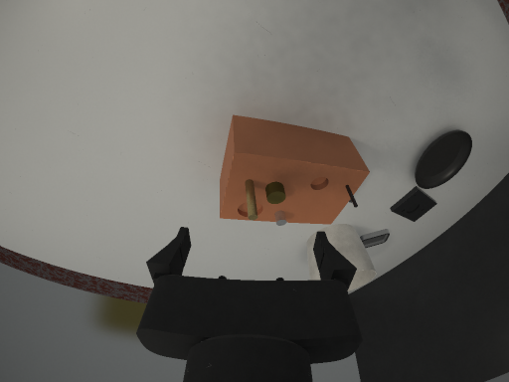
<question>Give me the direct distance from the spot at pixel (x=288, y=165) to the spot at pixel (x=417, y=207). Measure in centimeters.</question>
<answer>44.7</answer>
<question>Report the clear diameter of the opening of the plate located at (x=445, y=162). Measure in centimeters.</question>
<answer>15.4</answer>
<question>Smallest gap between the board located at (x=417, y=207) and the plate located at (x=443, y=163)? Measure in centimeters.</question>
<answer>1.4</answer>
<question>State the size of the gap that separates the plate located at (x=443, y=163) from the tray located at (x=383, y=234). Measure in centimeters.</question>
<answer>18.2</answer>
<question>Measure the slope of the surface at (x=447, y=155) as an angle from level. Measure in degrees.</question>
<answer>0</answer>
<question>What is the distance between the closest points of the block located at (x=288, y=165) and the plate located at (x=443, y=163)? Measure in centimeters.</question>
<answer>16.5</answer>
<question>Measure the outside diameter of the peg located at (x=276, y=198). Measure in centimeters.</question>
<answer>2.3</answer>
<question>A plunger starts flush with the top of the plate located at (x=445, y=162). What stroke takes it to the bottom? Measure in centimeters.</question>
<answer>1.8</answer>
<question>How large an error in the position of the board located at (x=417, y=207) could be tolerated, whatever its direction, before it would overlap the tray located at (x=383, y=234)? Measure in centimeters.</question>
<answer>6.5</answer>
